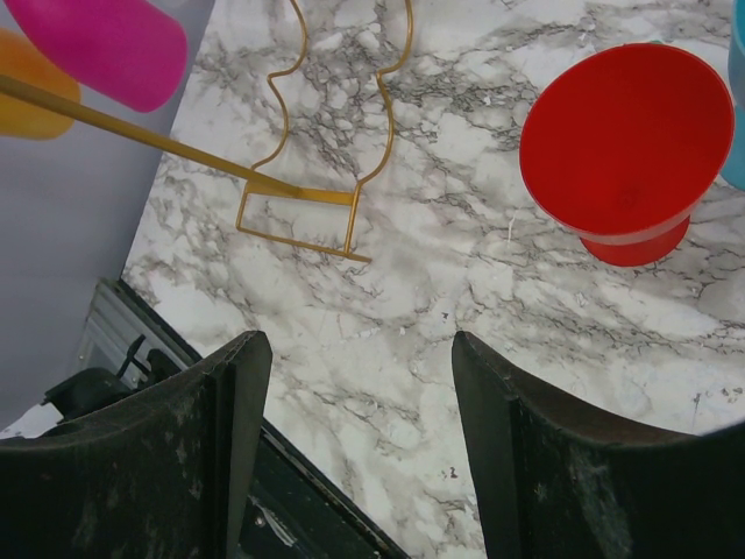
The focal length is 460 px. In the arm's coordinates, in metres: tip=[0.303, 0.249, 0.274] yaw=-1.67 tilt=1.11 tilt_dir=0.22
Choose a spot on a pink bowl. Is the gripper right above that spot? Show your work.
Pink bowl: at (125, 49)
Going straight down, the gripper lands at: (544, 345)
Offset right in the picture: about -0.228 m
Offset up in the picture: about 0.217 m
Picture right, in the arm's axes = (cos(yaw), sin(yaw)) = (cos(-1.67), sin(-1.67)) = (-0.099, -0.995)
Picture up, in the arm's axes = (-sin(yaw), cos(yaw)) = (0.995, -0.099)
Move = offset right * picture right + offset up * picture up = -0.228 * (-0.099, -0.995) + 0.217 * (0.995, -0.099) = (0.238, 0.205) m
New position = tip + move = (0.303, 0.249) + (0.238, 0.205) = (0.541, 0.454) m
Distance to move = sqrt(0.238^2 + 0.205^2) = 0.314 m
Lined up (within 0.02 m)? 0.314 >= 0.02, so no
